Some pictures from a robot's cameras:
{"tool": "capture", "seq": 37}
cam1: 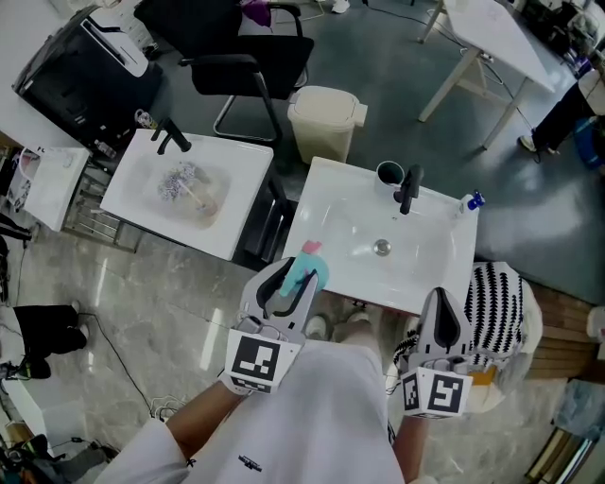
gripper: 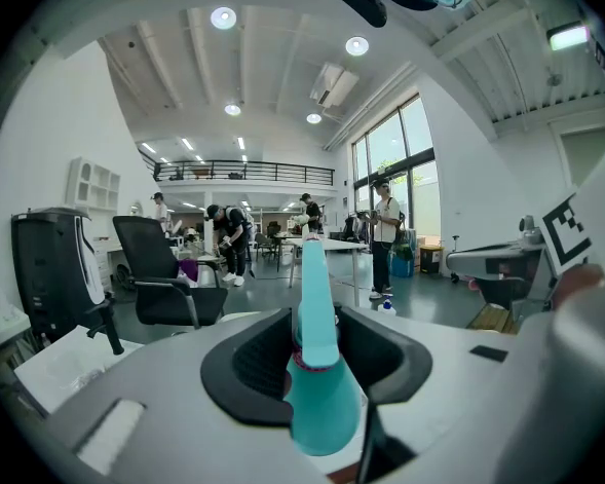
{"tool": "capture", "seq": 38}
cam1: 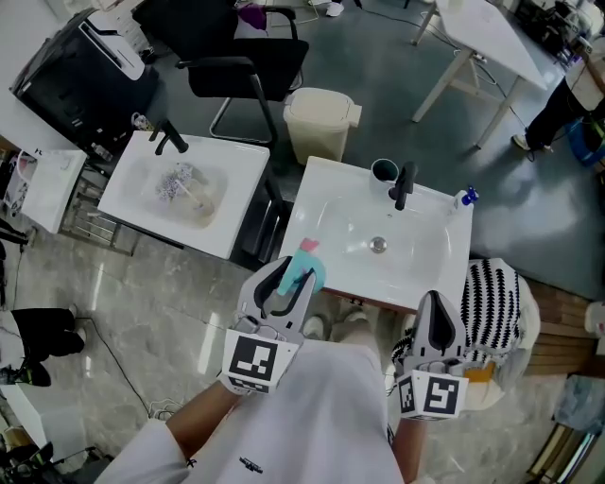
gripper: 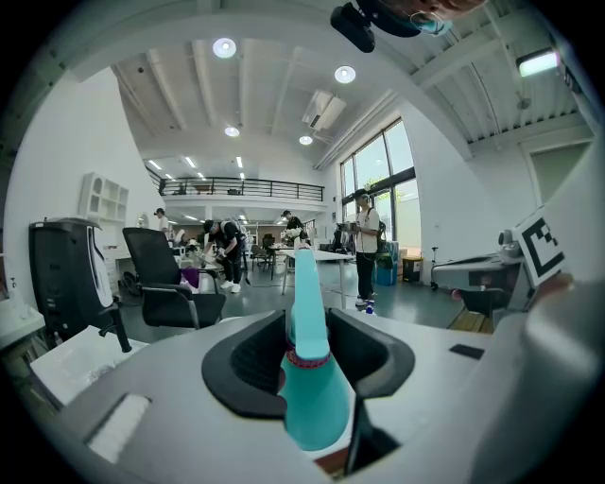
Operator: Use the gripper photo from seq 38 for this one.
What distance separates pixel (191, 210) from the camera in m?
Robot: Roughly 4.95m.
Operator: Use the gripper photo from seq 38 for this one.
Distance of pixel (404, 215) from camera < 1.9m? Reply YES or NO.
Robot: NO.
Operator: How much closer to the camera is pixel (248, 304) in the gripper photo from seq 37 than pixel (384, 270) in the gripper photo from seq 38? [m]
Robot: 0.86m.
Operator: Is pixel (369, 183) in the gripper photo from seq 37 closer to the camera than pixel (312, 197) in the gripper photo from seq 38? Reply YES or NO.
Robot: YES.
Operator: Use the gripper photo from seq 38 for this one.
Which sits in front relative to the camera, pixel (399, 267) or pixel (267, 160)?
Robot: Pixel (399, 267).
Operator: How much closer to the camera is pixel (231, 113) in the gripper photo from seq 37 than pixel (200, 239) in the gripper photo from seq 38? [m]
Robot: 2.00m.
